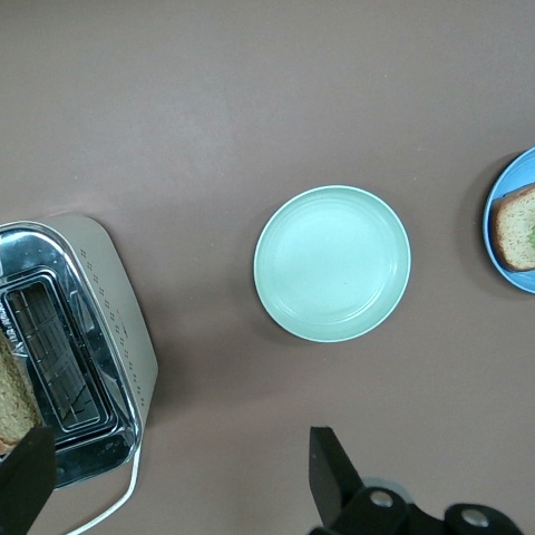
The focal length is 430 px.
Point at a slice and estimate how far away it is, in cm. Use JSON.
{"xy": [533, 203], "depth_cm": 53.7}
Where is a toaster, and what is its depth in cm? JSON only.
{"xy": [47, 278], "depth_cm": 36.9}
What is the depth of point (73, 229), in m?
0.421
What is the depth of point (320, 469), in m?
0.132
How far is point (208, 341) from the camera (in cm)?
57.5
